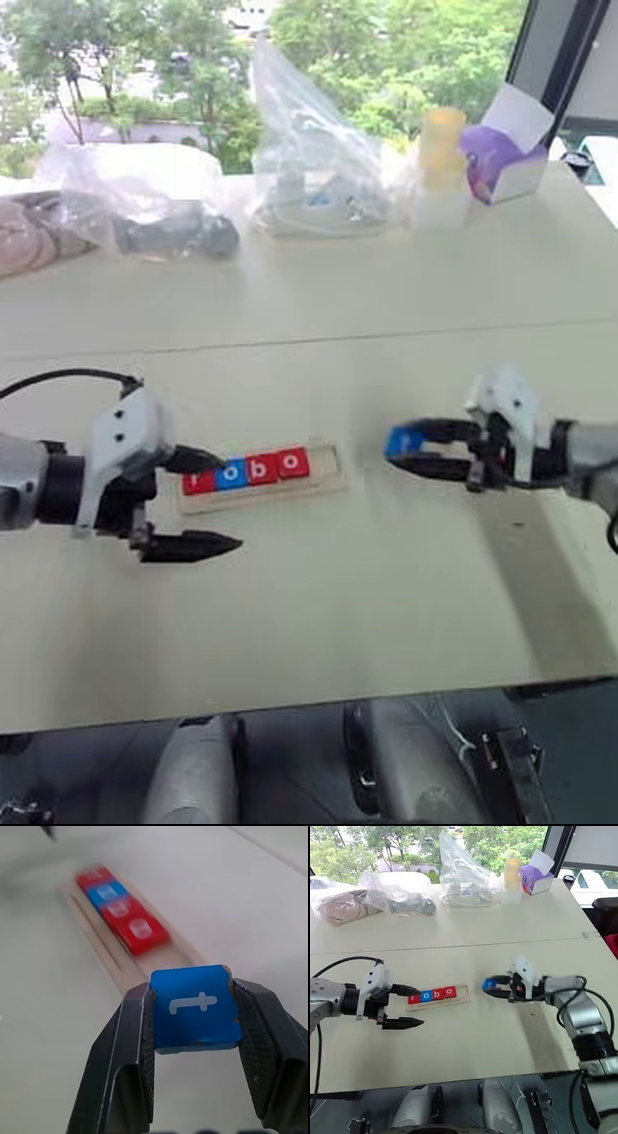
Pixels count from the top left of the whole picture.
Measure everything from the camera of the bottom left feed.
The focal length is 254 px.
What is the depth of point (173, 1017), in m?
0.091
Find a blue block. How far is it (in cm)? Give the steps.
Location: (197, 1007)
Endpoints: (192, 967), (199, 1050)
Size in the image = sqrt((199 - 192)^2 + (1050 - 967)^2) = 83 px
Physical size: about 3.2 cm
Distance = focal length * physical size / size in the image = 254 * 3.2 / 83 = 9.8 cm
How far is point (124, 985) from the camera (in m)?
0.172
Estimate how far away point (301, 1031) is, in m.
0.064
